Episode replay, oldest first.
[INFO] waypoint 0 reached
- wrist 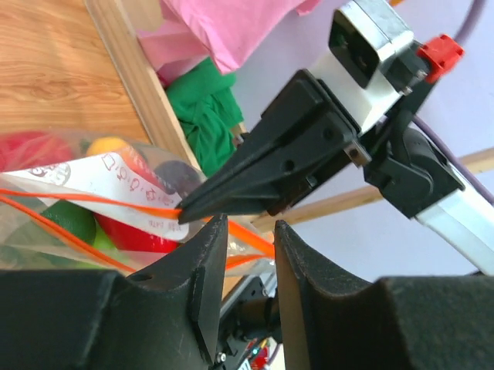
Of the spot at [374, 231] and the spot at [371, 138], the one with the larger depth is the spot at [374, 231].
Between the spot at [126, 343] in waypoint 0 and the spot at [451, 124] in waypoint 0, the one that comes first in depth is the spot at [126, 343] in waypoint 0.
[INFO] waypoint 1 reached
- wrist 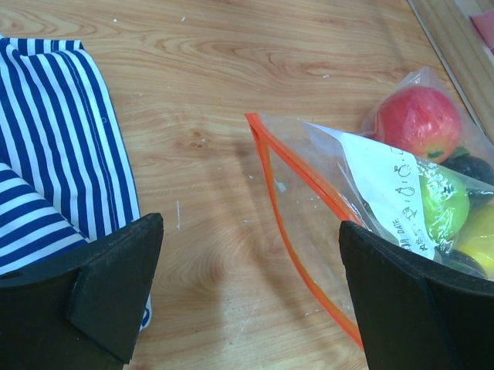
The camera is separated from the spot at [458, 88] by 0.445 m.
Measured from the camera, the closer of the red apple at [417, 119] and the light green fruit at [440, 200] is the light green fruit.
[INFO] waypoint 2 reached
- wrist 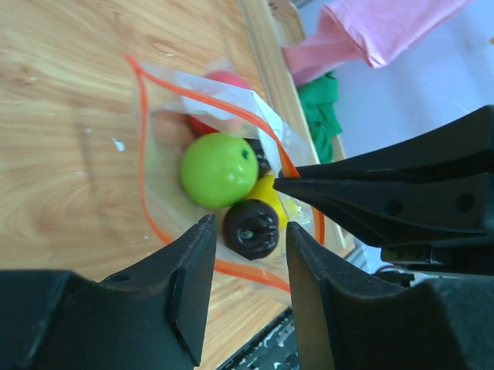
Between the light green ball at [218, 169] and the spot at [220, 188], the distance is 0.019 m.
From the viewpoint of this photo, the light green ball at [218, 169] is 0.293 m away.
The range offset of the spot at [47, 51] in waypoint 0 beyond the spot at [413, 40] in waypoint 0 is 0.211 m.
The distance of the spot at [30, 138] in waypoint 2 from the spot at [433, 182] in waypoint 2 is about 0.251 m.
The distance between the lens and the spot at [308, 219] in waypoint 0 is 0.522 m.
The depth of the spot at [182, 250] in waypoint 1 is 0.217 m.
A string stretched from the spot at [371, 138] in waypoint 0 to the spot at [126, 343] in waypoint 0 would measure 0.257 m.
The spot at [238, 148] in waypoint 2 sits 0.303 m from the camera.
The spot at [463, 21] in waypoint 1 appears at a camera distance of 0.429 m.
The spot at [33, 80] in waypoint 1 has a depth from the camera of 0.203 m.
